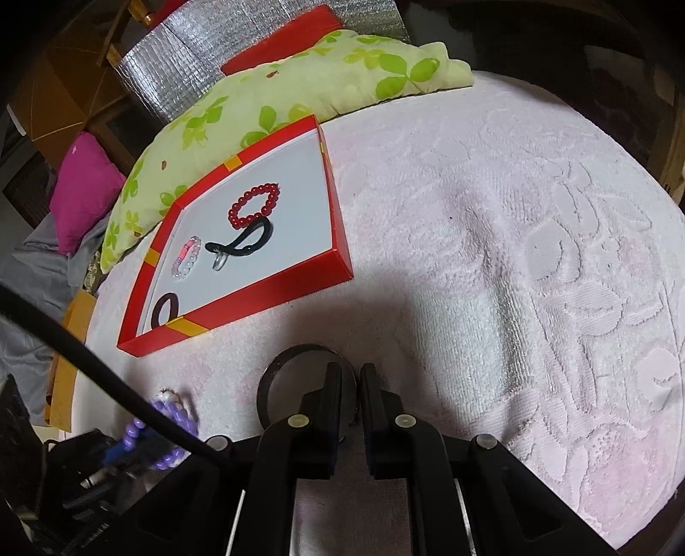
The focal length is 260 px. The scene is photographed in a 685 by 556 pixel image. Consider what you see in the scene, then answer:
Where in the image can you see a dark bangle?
[296,385]

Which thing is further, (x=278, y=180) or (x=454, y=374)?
(x=278, y=180)

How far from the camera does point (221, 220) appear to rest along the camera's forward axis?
0.270 metres

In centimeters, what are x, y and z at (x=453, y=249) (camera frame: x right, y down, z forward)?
(6.7, -3.3, 15.4)

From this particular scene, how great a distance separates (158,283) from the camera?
10.80 inches

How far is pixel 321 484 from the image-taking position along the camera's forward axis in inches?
4.42

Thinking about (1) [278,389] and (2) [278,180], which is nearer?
(1) [278,389]

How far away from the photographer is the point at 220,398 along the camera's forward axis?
0.521 ft

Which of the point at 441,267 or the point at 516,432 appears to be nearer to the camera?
the point at 516,432

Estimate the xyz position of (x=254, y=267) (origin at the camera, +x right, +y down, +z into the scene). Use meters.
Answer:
(-0.074, -0.027, 0.203)

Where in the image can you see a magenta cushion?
[81,188]

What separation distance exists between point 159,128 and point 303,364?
1190mm

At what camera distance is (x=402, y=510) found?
0.307ft

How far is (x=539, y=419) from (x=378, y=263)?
13.2cm

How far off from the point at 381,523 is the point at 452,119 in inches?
14.46

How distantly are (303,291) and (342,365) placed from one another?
5.7cm

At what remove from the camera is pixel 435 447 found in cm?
6.6

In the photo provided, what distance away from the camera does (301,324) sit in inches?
6.47

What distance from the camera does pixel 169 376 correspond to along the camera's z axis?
0.191m
